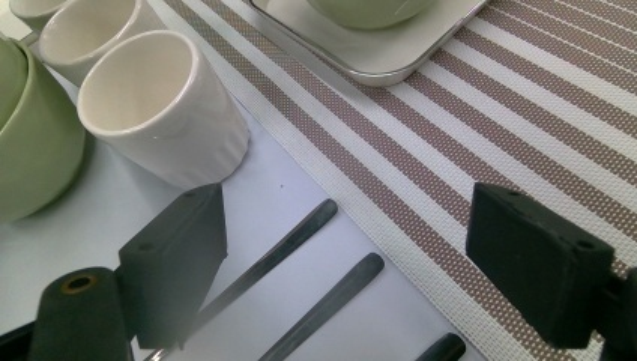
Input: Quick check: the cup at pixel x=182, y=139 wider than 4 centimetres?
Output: yep
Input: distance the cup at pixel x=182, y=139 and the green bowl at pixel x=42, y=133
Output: 4 inches
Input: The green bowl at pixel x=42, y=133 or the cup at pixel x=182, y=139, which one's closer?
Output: the cup
